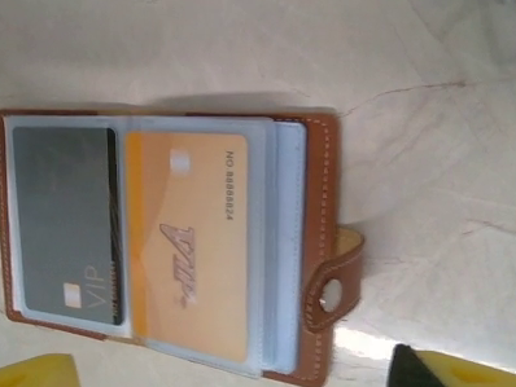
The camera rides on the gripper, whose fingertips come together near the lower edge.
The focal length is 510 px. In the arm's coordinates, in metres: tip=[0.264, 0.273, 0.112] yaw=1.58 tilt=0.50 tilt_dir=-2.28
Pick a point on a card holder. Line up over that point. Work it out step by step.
Card holder: at (331, 269)
Where the gripper would land: (333, 256)
Offset right in the picture ≈ 0.001 m
Offset up in the picture ≈ -0.003 m
Picture right, in the arm's axes = (cos(yaw), sin(yaw)) = (cos(1.58), sin(1.58)) = (-0.009, 1.000)
Picture up, in the arm's axes = (-sin(yaw), cos(yaw)) = (-1.000, -0.009)
Move = offset right × picture right + offset up × picture up = 0.001 × (-0.009, 1.000) + (-0.003) × (-1.000, -0.009) = (0.003, 0.001) m
Target = tip + move = (0.264, 0.273) + (0.003, 0.001) = (0.267, 0.274) m
Length of the move = √(0.003² + 0.001²) = 0.003 m
Lined up before moving (within 0.02 m)? 0.003 < 0.02, so yes
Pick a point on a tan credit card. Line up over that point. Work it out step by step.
Tan credit card: at (187, 179)
Where the gripper would land: (333, 256)
Offset right in the picture ≈ -0.055 m
Offset up in the picture ≈ 0.025 m
Picture right, in the arm's axes = (cos(yaw), sin(yaw)) = (cos(1.58), sin(1.58)) = (-0.009, 1.000)
Picture up, in the arm's axes = (-sin(yaw), cos(yaw)) = (-1.000, -0.009)
Move = offset right × picture right + offset up × picture up = -0.055 × (-0.009, 1.000) + 0.025 × (-1.000, -0.009) = (-0.025, -0.055) m
Target = tip + move = (0.264, 0.273) + (-0.025, -0.055) = (0.239, 0.218) m
Length of the move = √((-0.025)² + (-0.055)²) = 0.060 m
Lined up before moving (within 0.02 m)? 0.060 ≥ 0.02, so no
